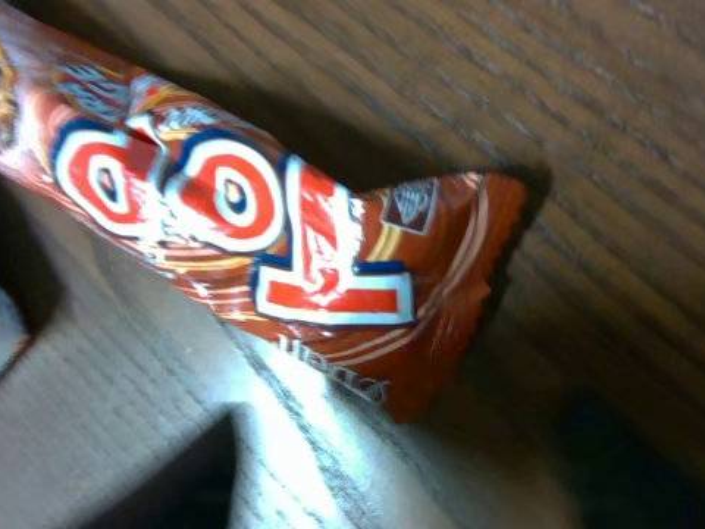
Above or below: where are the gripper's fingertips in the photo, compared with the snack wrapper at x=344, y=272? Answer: below
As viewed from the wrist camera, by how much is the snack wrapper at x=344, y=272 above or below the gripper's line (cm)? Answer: up by 3.2
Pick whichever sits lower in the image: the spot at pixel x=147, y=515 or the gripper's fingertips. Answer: the spot at pixel x=147, y=515
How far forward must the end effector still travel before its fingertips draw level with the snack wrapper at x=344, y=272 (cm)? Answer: 0.8
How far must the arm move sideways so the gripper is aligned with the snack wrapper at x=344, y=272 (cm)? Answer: left by 0.8
